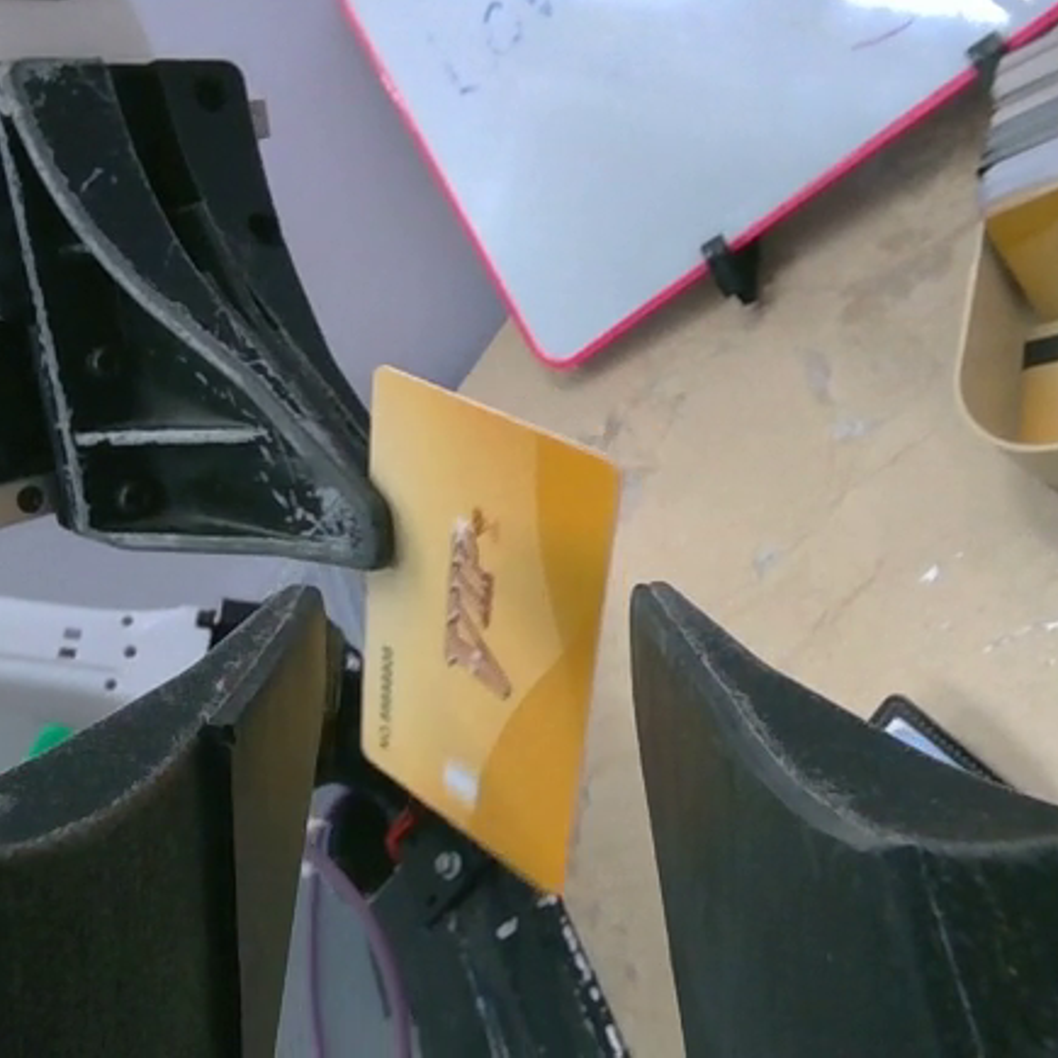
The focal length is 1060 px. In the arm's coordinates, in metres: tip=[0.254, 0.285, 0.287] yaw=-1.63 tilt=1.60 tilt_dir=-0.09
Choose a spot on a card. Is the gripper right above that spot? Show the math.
Card: at (485, 601)
Spot straight below the gripper: (591, 655)
Gap right in the picture: about -0.017 m
Gap up in the picture: about 0.017 m
Picture right, in the arm's axes = (cos(yaw), sin(yaw)) = (cos(-1.63), sin(-1.63)) = (-0.059, -0.998)
Picture up, in the arm's axes = (-sin(yaw), cos(yaw)) = (0.998, -0.059)
Move = gap right * picture right + gap up * picture up = -0.017 * (-0.059, -0.998) + 0.017 * (0.998, -0.059) = (0.018, 0.016) m
Goal = tip + move = (0.254, 0.285) + (0.018, 0.016) = (0.272, 0.301) m
Length of the move = sqrt(0.018^2 + 0.016^2) = 0.024 m
Lined up (within 0.02 m)? 0.024 >= 0.02, so no
